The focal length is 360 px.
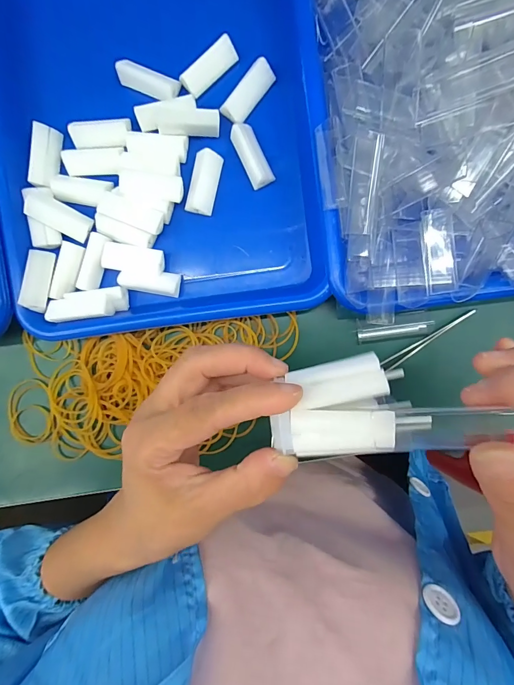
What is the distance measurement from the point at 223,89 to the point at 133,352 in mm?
220

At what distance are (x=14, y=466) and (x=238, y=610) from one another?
0.28 meters

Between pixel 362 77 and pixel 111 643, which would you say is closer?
pixel 111 643

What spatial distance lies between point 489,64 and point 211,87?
0.19 metres

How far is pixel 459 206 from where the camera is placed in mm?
228

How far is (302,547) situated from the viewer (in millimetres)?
226

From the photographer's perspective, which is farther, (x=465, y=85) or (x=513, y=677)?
(x=465, y=85)

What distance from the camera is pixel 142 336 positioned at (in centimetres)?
28.1

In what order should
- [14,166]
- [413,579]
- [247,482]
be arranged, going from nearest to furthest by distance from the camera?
1. [247,482]
2. [413,579]
3. [14,166]

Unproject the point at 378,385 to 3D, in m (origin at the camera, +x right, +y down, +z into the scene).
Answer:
(0.055, 0.019, 0.164)

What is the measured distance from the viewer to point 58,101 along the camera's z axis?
0.31m

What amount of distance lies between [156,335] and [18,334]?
0.11 m

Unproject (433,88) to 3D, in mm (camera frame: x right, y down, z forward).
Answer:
(106, -152, 216)

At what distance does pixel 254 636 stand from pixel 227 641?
13 millimetres

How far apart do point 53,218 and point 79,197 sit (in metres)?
0.03

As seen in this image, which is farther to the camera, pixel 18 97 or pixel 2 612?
pixel 18 97

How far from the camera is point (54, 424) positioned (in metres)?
0.30

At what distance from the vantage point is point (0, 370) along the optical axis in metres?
0.32

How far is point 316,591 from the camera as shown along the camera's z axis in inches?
7.79

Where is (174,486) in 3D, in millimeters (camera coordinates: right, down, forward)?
(-41, 72, 180)

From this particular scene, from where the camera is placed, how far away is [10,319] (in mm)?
276

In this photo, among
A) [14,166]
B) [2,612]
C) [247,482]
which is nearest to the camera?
[247,482]

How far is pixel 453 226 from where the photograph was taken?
0.23 metres
